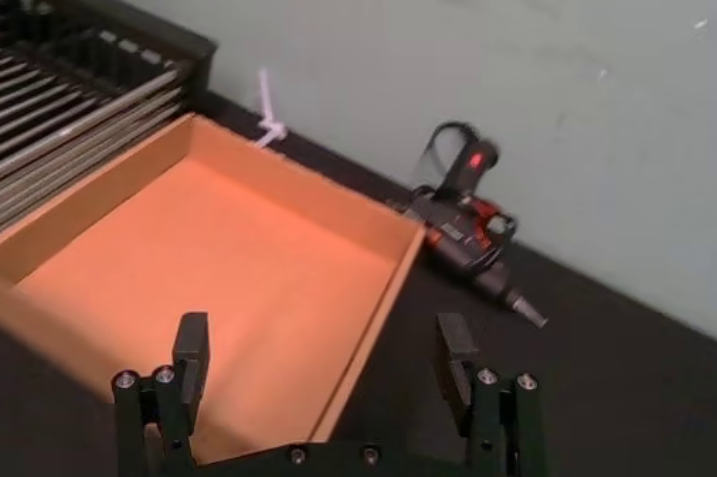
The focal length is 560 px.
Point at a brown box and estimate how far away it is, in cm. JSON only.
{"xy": [200, 221], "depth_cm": 39.8}
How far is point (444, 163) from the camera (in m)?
0.476
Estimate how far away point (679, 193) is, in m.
0.397
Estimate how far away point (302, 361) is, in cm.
32.2
